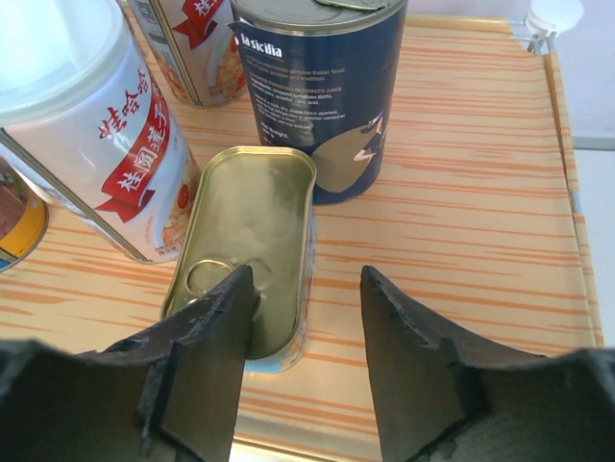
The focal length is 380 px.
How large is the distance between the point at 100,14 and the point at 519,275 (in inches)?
8.42

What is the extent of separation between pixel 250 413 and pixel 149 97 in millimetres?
141

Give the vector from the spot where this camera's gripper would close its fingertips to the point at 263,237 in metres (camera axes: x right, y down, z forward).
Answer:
(-0.018, -0.014, 0.013)

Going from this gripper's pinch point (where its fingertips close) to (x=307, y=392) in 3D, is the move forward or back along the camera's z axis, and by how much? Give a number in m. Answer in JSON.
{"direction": "forward", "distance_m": 0.023}

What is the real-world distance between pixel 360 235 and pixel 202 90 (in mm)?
147

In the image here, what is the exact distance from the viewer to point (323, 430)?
16.4 centimetres

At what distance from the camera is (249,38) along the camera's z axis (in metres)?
0.143

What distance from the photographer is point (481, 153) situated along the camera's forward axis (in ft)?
0.764

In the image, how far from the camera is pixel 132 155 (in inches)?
5.72

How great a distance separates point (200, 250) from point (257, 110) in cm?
7.2

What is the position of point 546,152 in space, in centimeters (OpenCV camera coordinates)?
(14.5, -4.8, 22.9)

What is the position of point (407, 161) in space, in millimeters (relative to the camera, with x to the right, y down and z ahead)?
(61, -44, 235)

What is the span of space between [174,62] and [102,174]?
12.4cm

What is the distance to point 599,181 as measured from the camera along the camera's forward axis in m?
0.564

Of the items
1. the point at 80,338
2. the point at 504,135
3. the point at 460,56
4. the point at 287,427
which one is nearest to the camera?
the point at 287,427

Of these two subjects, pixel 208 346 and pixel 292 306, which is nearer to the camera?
pixel 208 346

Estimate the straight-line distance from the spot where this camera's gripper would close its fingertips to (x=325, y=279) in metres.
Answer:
0.053

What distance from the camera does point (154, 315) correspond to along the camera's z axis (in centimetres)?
19.7

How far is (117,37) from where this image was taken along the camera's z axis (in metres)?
0.123

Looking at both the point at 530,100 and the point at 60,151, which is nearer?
the point at 60,151

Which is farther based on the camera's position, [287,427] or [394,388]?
[287,427]

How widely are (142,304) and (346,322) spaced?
10.9 cm

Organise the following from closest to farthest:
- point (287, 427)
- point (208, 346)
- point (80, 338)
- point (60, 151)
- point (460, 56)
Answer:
1. point (208, 346)
2. point (60, 151)
3. point (287, 427)
4. point (80, 338)
5. point (460, 56)

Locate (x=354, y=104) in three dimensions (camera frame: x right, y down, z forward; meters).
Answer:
(0.019, -0.054, 0.160)

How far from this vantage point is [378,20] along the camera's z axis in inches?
5.30

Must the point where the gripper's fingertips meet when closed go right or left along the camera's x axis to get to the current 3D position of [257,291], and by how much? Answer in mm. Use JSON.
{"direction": "left", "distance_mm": 19}

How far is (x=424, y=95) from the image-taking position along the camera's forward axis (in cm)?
26.1
